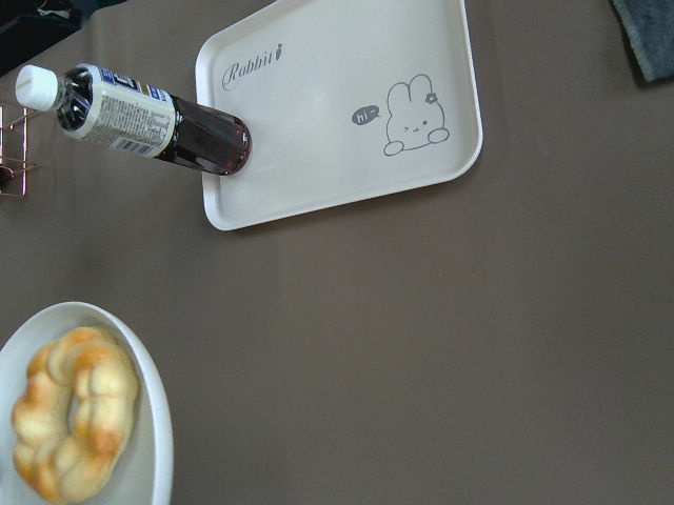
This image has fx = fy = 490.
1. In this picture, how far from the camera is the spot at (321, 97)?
468 millimeters.
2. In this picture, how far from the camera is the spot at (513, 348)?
365 millimeters.
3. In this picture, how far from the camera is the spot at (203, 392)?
538 millimeters.
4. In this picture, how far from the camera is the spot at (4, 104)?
828 millimeters.
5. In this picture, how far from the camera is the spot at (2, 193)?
811 millimeters.
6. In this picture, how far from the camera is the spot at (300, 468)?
463 millimeters.
